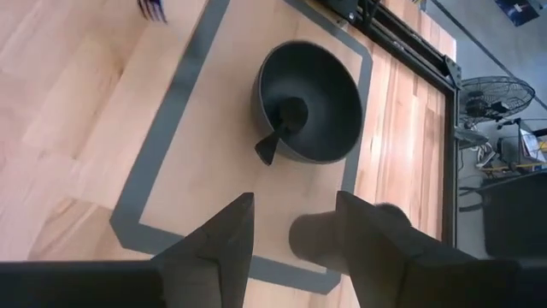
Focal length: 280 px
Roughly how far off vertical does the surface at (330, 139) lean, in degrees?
about 27 degrees
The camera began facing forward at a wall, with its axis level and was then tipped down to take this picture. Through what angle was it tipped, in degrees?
about 58 degrees
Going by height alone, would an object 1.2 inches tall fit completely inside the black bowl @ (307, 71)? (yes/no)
yes
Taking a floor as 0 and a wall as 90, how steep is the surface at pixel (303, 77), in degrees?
about 57 degrees
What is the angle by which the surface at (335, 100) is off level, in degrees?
about 66 degrees
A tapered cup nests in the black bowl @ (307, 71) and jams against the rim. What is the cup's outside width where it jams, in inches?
about 5.6 inches
